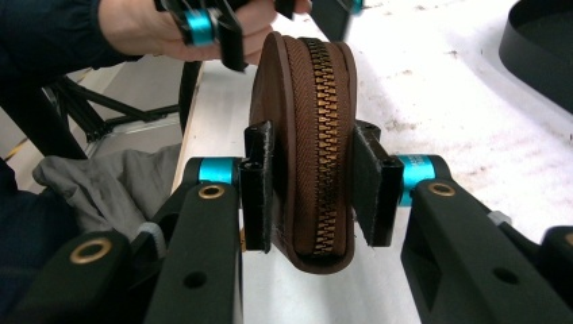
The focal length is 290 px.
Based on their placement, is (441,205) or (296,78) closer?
(441,205)

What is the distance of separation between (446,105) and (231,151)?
170 millimetres

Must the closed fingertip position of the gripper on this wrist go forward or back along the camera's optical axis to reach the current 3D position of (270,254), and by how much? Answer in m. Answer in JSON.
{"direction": "forward", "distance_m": 0.054}

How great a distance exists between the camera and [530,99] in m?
0.209

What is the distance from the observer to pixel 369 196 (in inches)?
3.45

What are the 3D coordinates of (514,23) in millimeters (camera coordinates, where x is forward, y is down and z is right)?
(259, -123, 202)

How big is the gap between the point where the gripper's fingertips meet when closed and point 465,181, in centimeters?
11.4

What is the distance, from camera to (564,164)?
0.547 feet

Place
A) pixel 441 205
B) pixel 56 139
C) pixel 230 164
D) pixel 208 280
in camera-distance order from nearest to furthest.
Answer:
1. pixel 208 280
2. pixel 441 205
3. pixel 230 164
4. pixel 56 139

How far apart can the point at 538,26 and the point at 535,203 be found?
0.205 metres

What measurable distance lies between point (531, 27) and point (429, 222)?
0.307 m

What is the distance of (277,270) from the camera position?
0.521ft

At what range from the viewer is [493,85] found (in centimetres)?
22.7

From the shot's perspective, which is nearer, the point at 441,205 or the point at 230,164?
the point at 441,205

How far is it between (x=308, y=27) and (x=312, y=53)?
0.309m

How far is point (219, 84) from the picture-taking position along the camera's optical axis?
32.5 centimetres

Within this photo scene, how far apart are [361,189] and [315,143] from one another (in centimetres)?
2.1

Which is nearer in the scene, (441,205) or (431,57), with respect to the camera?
(441,205)

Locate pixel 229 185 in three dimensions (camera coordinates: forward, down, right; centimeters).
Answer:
(7.7, 0.6, -1.5)

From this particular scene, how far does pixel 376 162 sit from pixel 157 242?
0.197 feet

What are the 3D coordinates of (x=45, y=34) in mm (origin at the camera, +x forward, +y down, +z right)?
(292, -127, -241)

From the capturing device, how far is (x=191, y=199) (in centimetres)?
7.0

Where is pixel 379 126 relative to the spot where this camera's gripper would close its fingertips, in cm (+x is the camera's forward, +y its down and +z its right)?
(11.0, -3.3, 6.1)

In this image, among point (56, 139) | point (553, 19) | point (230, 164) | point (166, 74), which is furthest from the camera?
point (166, 74)

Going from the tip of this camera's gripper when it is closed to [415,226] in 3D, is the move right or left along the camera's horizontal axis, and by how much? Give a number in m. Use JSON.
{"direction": "right", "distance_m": 0.025}

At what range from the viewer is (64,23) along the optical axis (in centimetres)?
28.5

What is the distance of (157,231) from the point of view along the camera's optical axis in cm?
7.0
